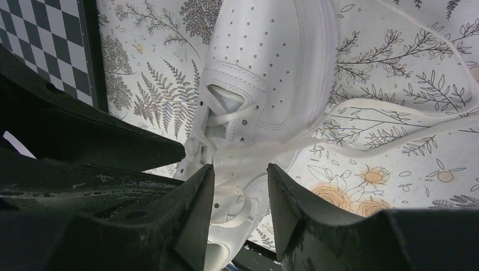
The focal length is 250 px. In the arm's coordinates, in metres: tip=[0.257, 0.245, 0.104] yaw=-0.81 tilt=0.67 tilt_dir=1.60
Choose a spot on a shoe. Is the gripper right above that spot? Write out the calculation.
Shoe: pixel (265, 91)
Spot straight below the gripper: (266, 144)
Offset right in the picture ≈ -0.003 m
Offset up in the picture ≈ 0.039 m
Picture right, in the arm's axes = (cos(yaw), sin(yaw)) = (cos(-0.81), sin(-0.81)) = (0.689, -0.724)
Picture up, in the arm's axes = (-sin(yaw), cos(yaw)) = (0.724, 0.689)
Move = offset right × picture right + offset up × picture up = -0.003 × (0.689, -0.724) + 0.039 × (0.724, 0.689) = (0.026, 0.029) m
New position = tip + move = (0.257, 0.245) + (0.026, 0.029) = (0.283, 0.274) m
Distance to move = √(0.026² + 0.029²) = 0.039 m
Lined up (within 0.02 m)? 0.039 ≥ 0.02, so no
